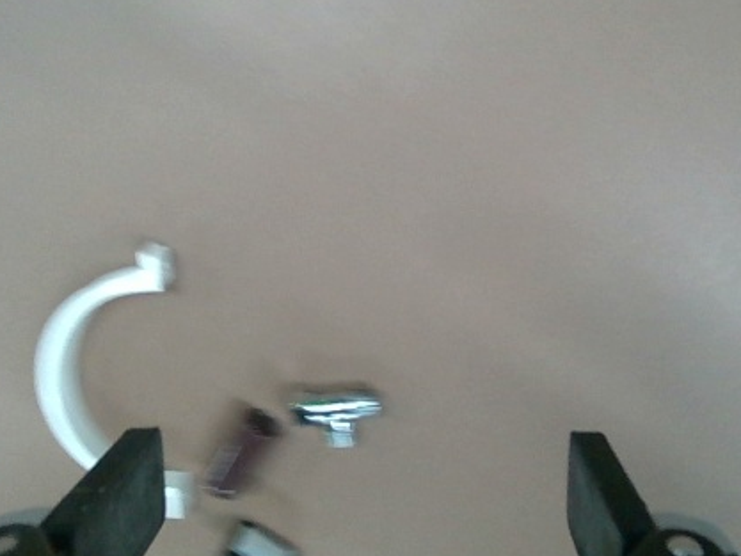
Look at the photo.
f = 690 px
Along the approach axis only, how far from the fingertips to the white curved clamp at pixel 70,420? 0.325 m
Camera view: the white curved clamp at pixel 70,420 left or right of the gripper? left
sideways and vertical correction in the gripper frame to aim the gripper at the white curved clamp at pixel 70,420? left: 0.237 m / down: 0.120 m
